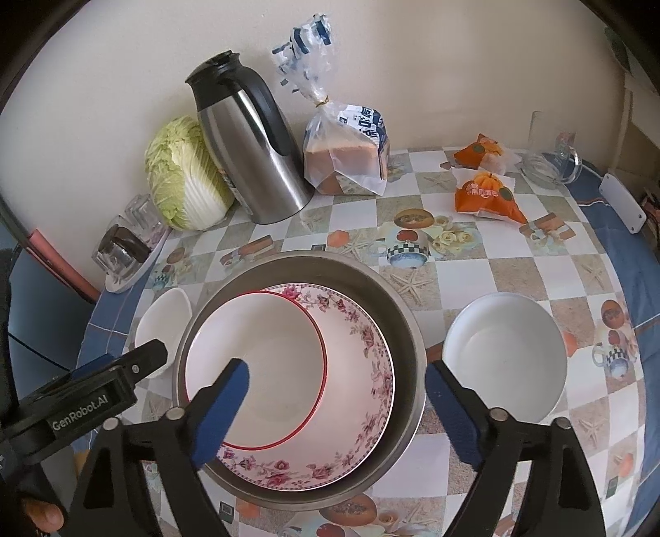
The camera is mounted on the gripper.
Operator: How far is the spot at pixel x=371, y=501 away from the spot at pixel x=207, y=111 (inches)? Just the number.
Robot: 18.7
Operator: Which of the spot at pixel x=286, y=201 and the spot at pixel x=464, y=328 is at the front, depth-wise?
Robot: spot at pixel x=464, y=328
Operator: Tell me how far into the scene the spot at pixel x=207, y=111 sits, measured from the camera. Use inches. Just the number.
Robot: 9.5
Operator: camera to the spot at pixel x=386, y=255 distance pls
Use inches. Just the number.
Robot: 11.8
